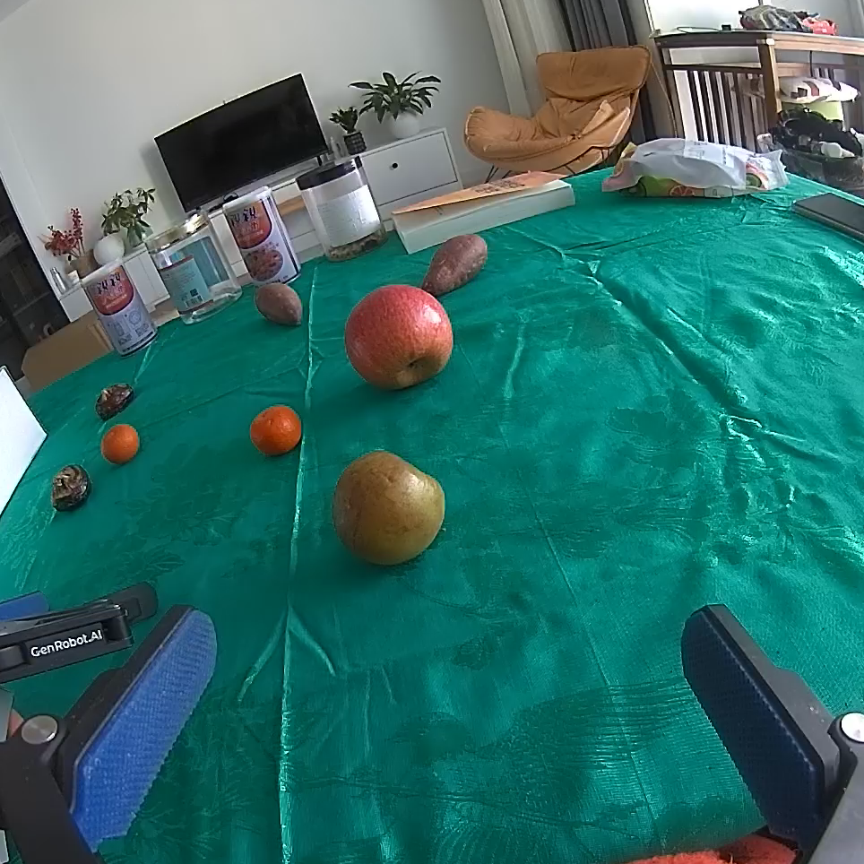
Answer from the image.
To land on the red apple at (399,335), should the pear at (387,507) move up or down on screen?
Up
The mandarin at (276,429) stays put while the pear at (387,507) is moved to it. Is that move closer to the camera or farther from the camera?
Farther
At a 30 mm opening, is the red apple at (399,335) narrow enough for the gripper fingers? Yes or no?
No
What is the camera-frame offset (left/right, up/down, forward/back) of the mandarin at (276,429) relative to the red apple at (399,335)? Use millimetres.
Left by 77 mm / down by 55 mm / forward by 9 mm
